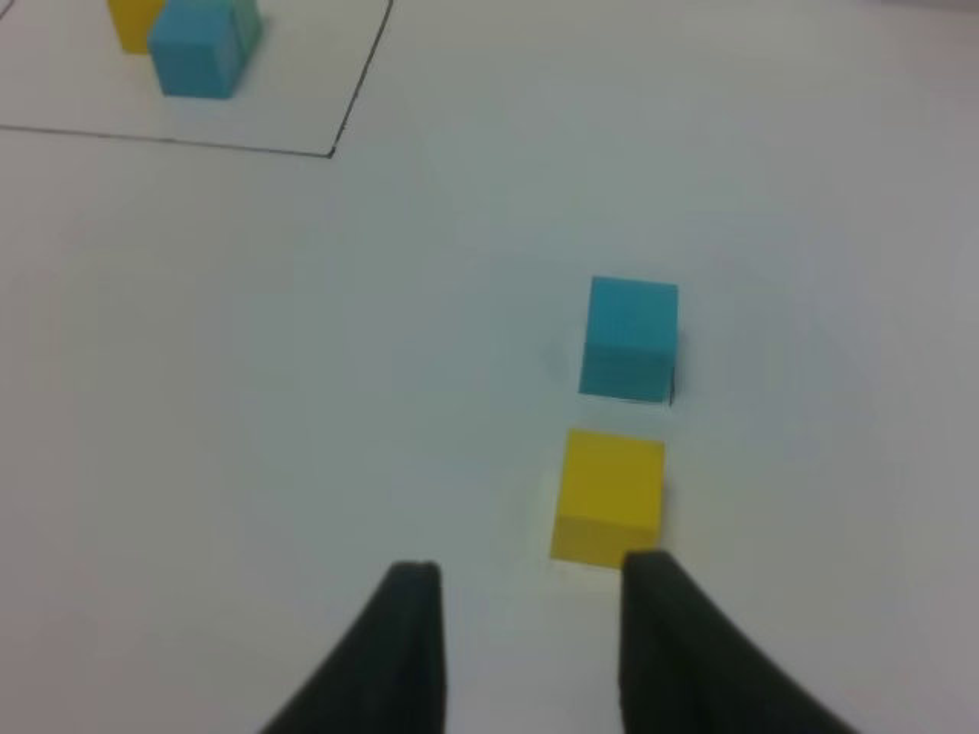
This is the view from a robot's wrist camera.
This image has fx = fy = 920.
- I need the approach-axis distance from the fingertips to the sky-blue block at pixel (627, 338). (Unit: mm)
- 286 mm or so.
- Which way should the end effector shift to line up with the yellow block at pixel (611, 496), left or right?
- Right, judging by the image.
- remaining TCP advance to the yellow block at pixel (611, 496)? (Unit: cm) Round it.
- Around 22 cm forward.
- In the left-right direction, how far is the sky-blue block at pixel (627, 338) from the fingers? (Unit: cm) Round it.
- 6 cm right or so.
